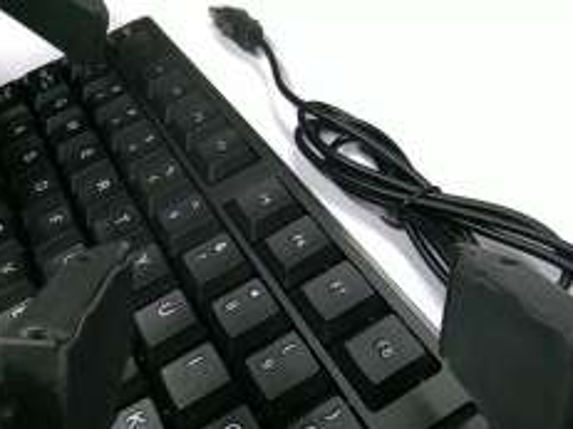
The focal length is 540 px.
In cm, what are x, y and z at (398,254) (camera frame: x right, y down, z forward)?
(3.4, 1.2, 16.8)

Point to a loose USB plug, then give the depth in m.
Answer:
(239, 23), 0.247 m

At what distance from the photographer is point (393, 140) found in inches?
7.61

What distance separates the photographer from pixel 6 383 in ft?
0.198

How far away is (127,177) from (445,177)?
107 millimetres

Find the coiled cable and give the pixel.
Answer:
[405,202]

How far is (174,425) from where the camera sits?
124 mm

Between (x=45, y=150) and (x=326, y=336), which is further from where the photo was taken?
(x=45, y=150)

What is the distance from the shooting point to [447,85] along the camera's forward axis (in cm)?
21.7

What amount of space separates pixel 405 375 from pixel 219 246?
0.198 feet

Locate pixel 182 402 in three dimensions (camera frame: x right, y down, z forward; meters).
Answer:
(-0.025, 0.044, 0.123)

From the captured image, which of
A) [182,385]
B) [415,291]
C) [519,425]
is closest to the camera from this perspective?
[519,425]

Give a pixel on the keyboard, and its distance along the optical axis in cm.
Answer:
(207,226), 15.8 cm

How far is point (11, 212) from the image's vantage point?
17.7cm

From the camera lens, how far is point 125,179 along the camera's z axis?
0.181 metres

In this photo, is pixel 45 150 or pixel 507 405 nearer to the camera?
pixel 507 405

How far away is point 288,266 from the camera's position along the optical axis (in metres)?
0.143

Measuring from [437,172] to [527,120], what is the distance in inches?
1.57

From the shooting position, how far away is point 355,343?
0.416ft

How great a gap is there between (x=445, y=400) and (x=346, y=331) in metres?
0.027
